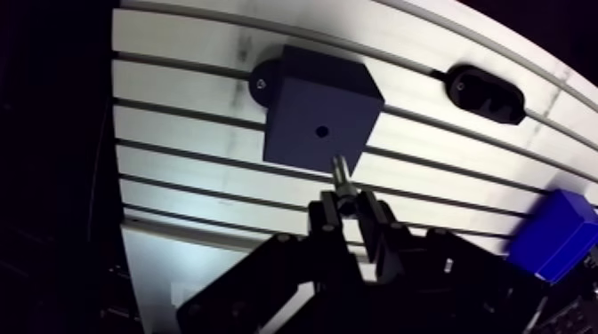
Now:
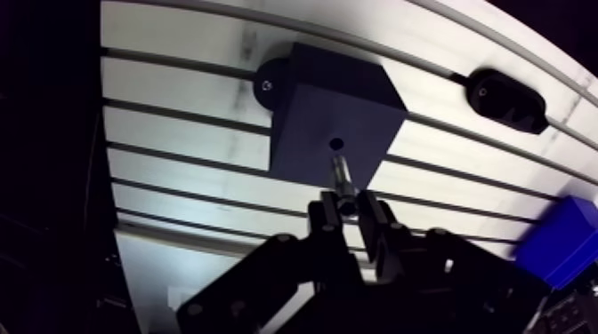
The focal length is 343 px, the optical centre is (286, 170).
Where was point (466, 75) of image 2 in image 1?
[445, 71]
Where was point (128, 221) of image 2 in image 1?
[133, 216]
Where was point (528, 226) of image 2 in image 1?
[518, 220]
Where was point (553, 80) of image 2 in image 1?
[531, 74]
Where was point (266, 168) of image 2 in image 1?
[261, 161]
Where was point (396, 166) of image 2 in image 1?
[382, 159]
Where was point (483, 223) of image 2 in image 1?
[473, 217]
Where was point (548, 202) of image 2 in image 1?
[537, 196]
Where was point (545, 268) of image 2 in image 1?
[538, 261]
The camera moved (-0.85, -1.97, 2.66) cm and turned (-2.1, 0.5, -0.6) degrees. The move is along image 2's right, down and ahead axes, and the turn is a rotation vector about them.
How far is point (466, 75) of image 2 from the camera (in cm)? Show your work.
In image 1: (445, 71)
Lens distortion: too large to triangulate
Estimated depth ≈ 26.0 cm
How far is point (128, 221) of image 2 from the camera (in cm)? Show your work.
In image 1: (133, 216)
Lens distortion: too large to triangulate
Estimated depth ≈ 38.5 cm
